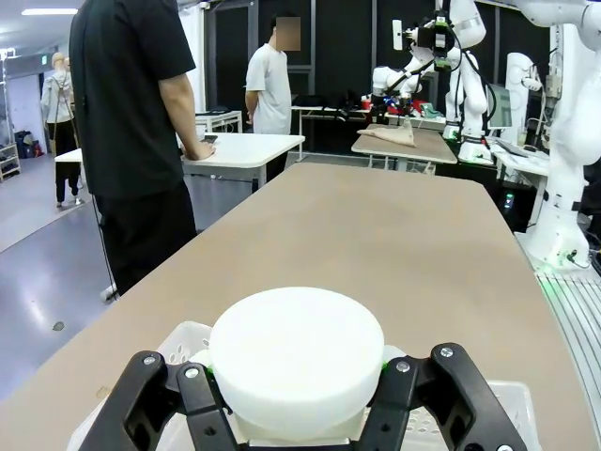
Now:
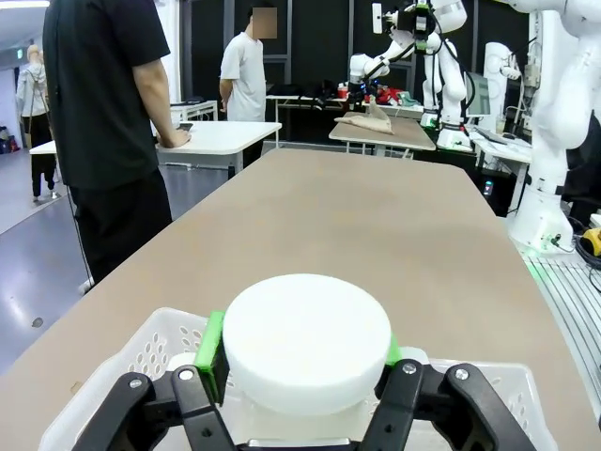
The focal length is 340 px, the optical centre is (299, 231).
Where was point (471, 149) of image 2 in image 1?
[492, 163]
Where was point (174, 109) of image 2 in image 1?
[198, 119]
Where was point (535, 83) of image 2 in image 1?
[557, 93]
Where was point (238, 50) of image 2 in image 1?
[262, 61]
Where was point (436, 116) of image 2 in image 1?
[458, 129]
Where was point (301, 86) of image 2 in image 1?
[325, 98]
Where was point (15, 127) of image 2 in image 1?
[39, 132]
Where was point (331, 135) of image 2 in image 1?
[353, 148]
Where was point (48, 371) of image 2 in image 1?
[75, 375]
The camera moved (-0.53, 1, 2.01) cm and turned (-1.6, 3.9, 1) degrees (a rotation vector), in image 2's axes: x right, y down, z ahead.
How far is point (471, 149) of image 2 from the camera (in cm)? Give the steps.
In image 1: (492, 163)
Lens distortion: too large to triangulate
Estimated depth ≈ 175.8 cm
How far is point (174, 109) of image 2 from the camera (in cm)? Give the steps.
In image 1: (198, 119)
Lens distortion: too large to triangulate
Estimated depth ≈ 368.4 cm
